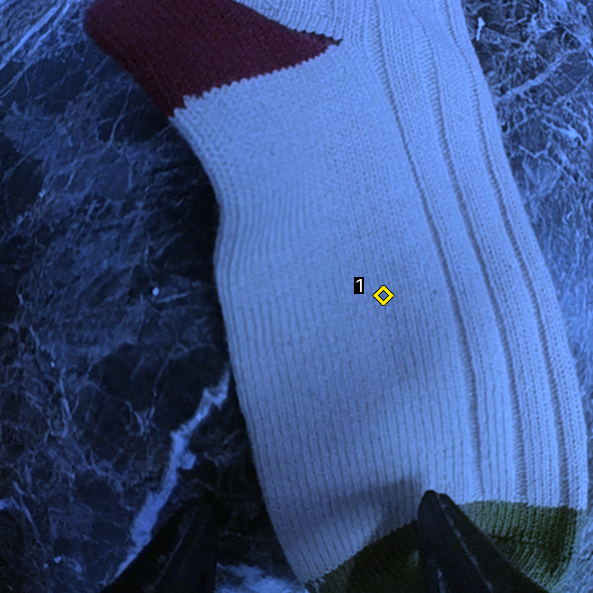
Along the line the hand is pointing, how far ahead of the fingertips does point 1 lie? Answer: About 0.023 m, forward only.
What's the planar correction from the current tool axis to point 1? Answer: 0.014 m right and 0.046 m up, then it's aligned.
